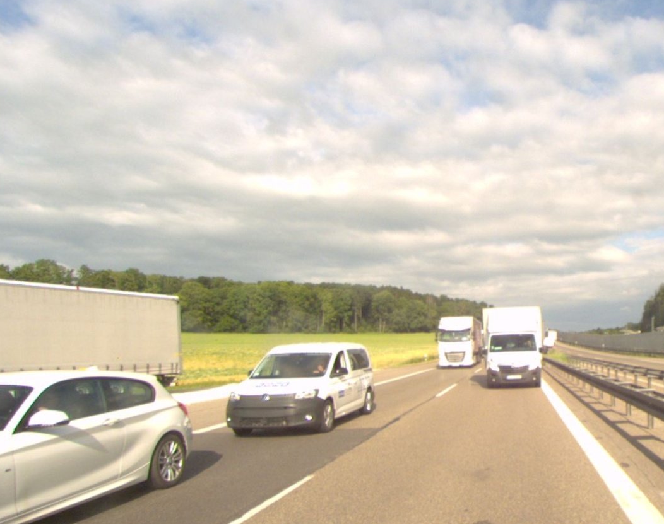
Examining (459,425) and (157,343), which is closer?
(459,425)

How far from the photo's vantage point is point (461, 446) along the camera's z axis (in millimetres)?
9163

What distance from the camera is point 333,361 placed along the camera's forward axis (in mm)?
12277

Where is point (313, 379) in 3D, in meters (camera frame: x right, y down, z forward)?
(-0.30, 2.50, 12.71)

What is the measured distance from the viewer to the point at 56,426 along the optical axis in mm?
6069

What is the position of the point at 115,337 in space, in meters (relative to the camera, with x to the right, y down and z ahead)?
(-7.28, 2.90, 23.99)

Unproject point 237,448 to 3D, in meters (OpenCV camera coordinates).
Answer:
(-1.57, 3.31, 10.81)

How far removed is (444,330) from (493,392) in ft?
75.8

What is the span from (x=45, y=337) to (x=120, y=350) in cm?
263

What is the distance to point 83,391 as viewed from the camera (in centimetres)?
671

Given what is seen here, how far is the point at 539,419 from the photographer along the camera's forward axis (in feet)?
38.3

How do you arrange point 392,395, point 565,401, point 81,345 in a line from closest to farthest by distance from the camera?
point 565,401 → point 392,395 → point 81,345

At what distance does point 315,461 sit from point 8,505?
434cm

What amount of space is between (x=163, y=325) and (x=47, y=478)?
20399 mm

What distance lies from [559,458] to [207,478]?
4.87 metres

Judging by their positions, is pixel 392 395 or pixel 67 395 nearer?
pixel 67 395

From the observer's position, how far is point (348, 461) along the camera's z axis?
8.63 metres

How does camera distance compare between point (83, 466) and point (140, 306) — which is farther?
point (140, 306)

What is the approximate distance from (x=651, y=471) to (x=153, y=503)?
5.89 m

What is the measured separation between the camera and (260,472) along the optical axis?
843 cm

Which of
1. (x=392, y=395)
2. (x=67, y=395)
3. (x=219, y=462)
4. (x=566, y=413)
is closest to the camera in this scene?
(x=67, y=395)

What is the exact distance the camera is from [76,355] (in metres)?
22.7

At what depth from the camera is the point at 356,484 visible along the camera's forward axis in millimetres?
7103
